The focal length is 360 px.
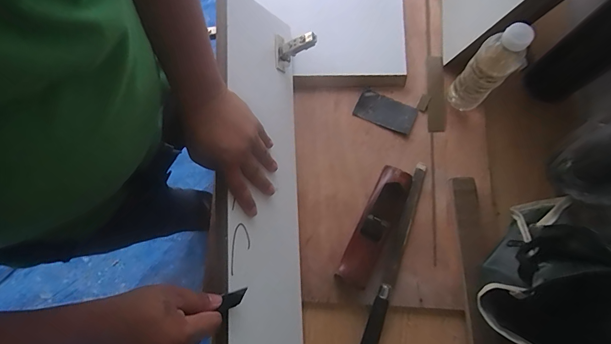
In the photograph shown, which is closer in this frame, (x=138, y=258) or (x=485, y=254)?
(x=485, y=254)

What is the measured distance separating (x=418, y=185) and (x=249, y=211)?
0.920ft

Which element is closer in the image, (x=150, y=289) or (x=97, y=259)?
(x=150, y=289)

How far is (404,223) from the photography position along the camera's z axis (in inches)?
22.42

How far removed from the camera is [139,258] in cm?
115.2

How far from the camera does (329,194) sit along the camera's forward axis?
0.584 m

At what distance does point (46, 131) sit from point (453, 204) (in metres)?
0.526

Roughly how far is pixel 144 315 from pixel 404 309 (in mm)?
381

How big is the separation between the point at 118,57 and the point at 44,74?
62 millimetres

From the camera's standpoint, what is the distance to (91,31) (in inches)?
9.19

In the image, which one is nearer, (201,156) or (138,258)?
(201,156)

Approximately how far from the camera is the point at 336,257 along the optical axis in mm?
564

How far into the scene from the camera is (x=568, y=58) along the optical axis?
1.792 feet

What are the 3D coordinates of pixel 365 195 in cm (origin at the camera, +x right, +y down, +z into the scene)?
(9.7, 3.8, 58.2)

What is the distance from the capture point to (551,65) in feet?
1.867

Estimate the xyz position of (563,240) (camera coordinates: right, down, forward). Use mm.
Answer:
(288, 76, 409)

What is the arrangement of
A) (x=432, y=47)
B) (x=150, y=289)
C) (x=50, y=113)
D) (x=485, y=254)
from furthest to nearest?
(x=432, y=47) > (x=485, y=254) > (x=150, y=289) > (x=50, y=113)

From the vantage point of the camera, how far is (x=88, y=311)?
0.342 meters

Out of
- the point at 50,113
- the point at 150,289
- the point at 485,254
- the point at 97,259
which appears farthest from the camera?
the point at 97,259

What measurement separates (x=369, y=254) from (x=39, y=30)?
0.475 metres

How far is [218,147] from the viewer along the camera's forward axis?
0.422 meters

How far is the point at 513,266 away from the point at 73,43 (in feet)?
1.845

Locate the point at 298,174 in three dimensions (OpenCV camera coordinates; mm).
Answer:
(-11, 3, 590)
